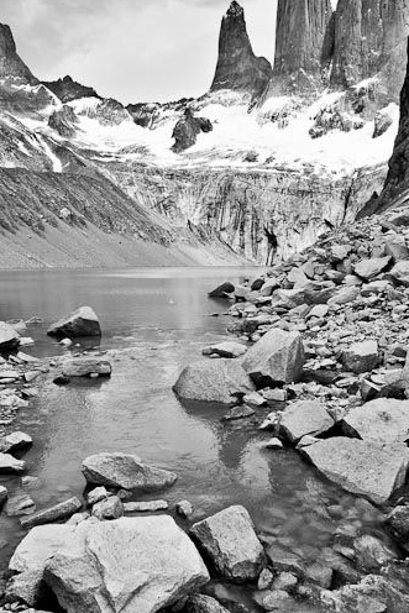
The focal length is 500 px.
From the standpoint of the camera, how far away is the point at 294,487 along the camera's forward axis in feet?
26.1

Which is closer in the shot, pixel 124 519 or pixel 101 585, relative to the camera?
pixel 101 585

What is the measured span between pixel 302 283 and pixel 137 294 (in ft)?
76.1

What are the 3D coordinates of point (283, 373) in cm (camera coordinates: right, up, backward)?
(209, -180, -1285)

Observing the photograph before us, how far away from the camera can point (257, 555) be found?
575 cm

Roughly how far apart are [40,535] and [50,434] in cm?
486

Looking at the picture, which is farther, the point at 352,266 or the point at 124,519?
the point at 352,266

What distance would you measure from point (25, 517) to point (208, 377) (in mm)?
6797

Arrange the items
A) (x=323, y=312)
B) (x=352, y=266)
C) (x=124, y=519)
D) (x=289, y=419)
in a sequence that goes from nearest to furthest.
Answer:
1. (x=124, y=519)
2. (x=289, y=419)
3. (x=323, y=312)
4. (x=352, y=266)

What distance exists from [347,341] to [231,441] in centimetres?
663

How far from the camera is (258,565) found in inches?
226

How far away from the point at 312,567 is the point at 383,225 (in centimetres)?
2391

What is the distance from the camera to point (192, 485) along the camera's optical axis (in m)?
8.27

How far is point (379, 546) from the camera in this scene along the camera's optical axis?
611cm

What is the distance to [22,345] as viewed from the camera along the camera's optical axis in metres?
18.9

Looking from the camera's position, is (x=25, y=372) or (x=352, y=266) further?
(x=352, y=266)

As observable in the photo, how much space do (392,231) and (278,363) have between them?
49.0ft

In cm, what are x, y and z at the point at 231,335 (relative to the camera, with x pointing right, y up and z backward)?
(125, -136, -2206)

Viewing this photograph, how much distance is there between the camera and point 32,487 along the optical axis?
7916 mm

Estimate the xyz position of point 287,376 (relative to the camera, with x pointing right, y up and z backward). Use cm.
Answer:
(219, -187, -1286)

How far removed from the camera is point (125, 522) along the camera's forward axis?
207 inches

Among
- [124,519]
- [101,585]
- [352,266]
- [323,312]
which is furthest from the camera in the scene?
[352,266]

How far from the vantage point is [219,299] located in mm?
38846
